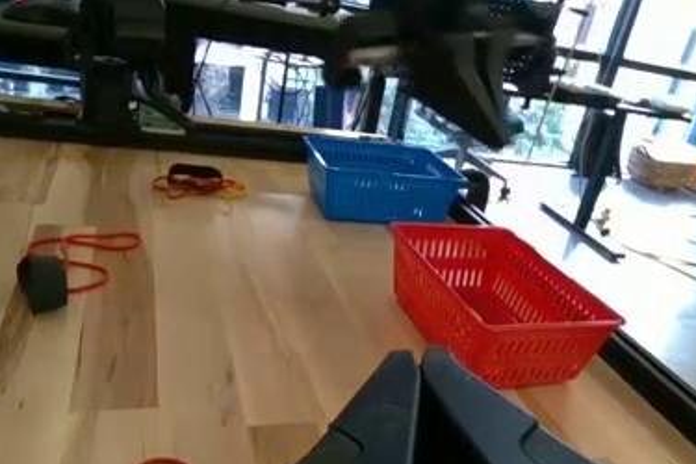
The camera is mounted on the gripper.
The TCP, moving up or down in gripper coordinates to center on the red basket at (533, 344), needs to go 11.4 centimeters down.
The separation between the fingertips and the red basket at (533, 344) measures 27.5 centimeters.
